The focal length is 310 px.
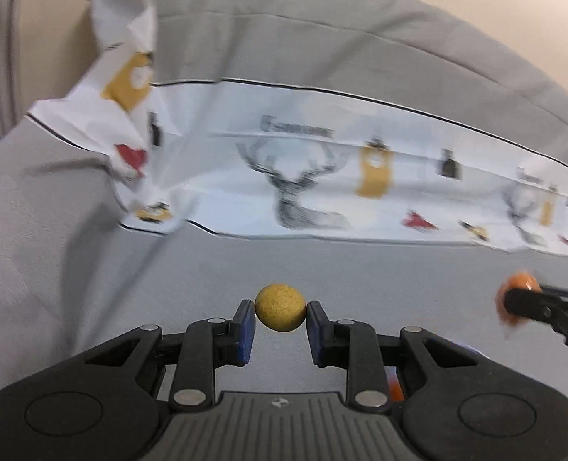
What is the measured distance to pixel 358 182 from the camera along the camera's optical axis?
0.550m

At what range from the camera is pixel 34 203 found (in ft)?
0.657

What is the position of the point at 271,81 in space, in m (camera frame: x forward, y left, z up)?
(0.467, 0.021, 0.245)

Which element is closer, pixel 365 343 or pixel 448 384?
pixel 448 384

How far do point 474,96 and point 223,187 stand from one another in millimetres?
548

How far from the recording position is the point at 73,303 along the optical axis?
9.94 inches

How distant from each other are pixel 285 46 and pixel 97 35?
0.308m

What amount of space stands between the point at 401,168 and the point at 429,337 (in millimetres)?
525

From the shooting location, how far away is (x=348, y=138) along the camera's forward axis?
536mm

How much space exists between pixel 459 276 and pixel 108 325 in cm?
50.8

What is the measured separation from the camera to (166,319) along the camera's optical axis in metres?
0.306

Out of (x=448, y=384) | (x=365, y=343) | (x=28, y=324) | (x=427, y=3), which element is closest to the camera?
(x=448, y=384)

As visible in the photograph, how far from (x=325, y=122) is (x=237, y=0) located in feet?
0.884

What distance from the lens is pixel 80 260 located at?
0.263 m

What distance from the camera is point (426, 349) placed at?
80 millimetres

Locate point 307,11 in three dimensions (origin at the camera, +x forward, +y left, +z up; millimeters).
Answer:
(427, -39, 371)

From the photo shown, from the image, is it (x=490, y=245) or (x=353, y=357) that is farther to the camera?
(x=490, y=245)

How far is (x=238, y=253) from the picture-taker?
41.3 cm

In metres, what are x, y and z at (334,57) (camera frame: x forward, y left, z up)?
(0.468, -0.087, 0.297)

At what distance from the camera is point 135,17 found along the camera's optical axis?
287 mm

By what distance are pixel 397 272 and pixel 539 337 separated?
0.290 m

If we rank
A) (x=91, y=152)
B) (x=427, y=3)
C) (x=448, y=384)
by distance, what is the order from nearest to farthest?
(x=448, y=384), (x=91, y=152), (x=427, y=3)

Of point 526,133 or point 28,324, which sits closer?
point 28,324
